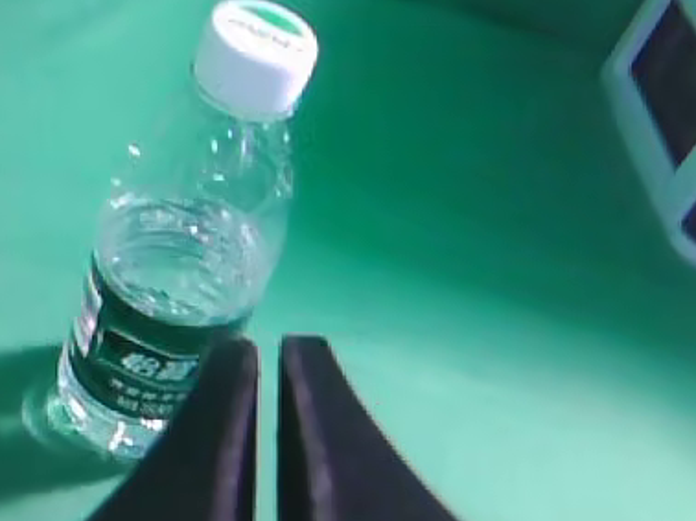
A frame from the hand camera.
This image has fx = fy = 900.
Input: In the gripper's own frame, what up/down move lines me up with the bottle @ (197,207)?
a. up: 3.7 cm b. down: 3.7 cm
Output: b
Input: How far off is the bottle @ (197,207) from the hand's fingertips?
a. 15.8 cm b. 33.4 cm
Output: a
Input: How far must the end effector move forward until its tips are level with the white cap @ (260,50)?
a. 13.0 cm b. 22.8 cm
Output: a
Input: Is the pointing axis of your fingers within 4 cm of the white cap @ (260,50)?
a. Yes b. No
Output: a
